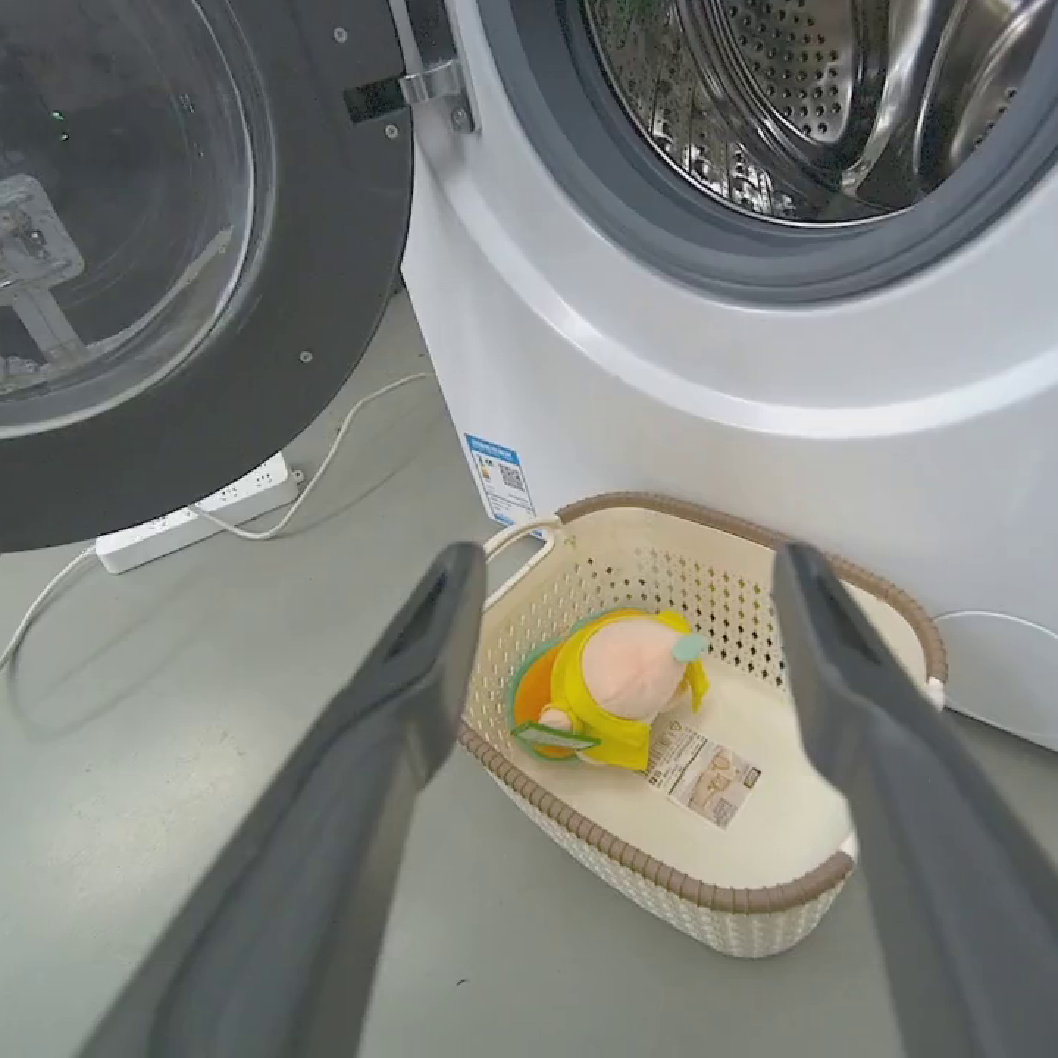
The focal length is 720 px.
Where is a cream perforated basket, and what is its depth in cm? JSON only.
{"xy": [675, 567], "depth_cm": 57.3}
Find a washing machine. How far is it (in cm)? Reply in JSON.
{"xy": [988, 284], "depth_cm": 34.3}
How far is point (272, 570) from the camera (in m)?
0.81
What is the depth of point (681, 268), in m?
0.45
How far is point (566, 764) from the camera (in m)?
0.54
